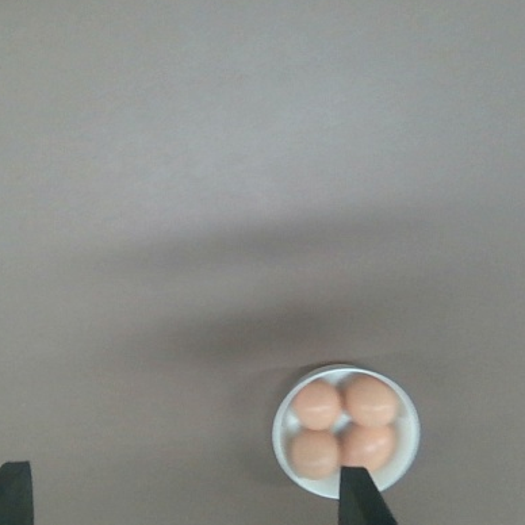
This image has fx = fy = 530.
With respect to the gripper tips, the lateral displacement of the round white bowl near (405, 460) is 6.5 inches right.
Measured along the approach axis, the fingertips are short of the round white bowl near (405, 460) by 10.4 inches.
